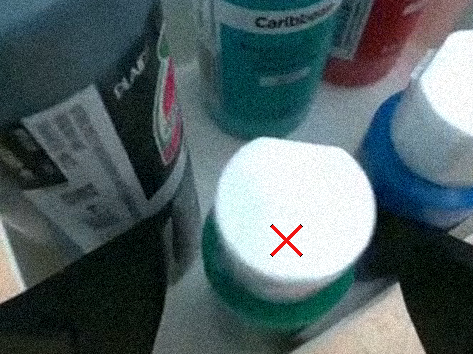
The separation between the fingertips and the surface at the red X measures 3.5 cm.
